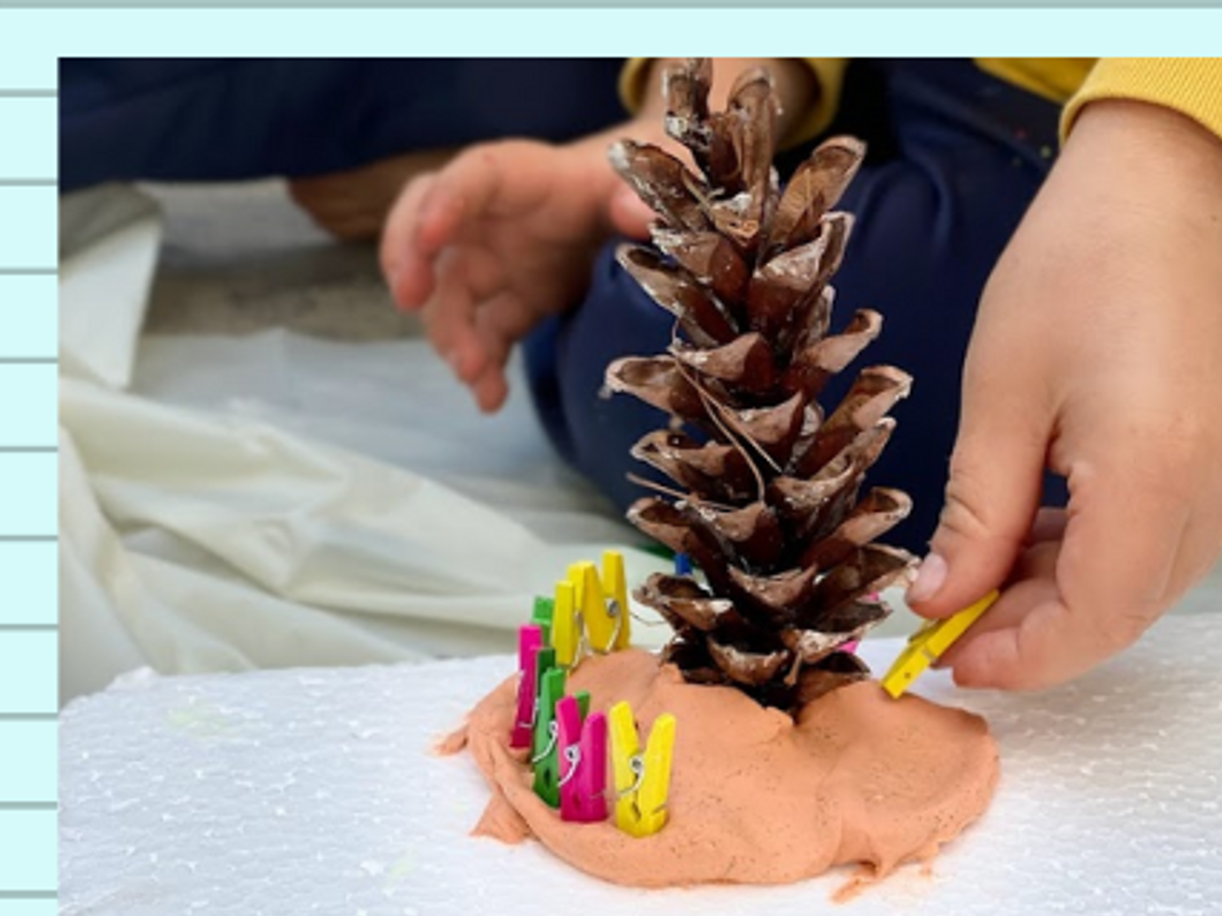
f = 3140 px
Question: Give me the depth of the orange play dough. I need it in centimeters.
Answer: 61.2 centimeters.

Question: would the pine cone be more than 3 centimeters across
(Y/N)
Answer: Y.

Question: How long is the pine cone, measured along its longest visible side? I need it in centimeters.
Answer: 12.6 centimeters.

